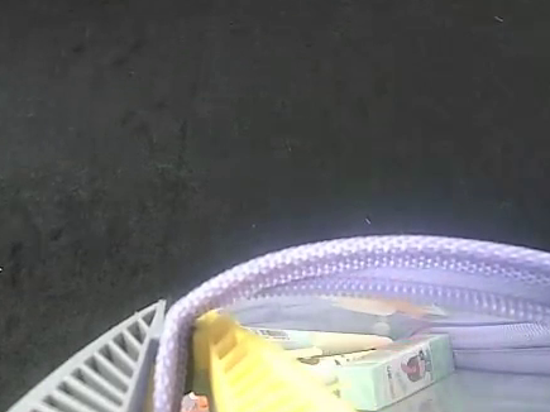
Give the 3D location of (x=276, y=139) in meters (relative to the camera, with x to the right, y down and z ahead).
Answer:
(0.001, -0.036, 0.318)

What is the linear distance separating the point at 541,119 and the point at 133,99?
8.81 inches

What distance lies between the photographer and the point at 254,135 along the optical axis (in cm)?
31.9

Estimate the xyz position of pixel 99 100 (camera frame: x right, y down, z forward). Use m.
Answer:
(-0.100, -0.060, 0.325)

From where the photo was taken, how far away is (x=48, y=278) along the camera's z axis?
0.286 meters

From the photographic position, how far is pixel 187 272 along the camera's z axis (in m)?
0.289

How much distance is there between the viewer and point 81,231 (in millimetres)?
296

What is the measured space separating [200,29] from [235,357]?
0.880 feet

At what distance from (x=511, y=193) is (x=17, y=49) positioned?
29.0 cm

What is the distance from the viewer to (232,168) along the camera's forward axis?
0.312 m

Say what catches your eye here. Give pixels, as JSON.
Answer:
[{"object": "mint-green box", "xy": [396, 372]}]

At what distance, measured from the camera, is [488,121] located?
0.323 m

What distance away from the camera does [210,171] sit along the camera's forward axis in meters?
0.311

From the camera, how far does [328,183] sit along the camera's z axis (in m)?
0.309

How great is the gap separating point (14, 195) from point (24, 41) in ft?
0.329
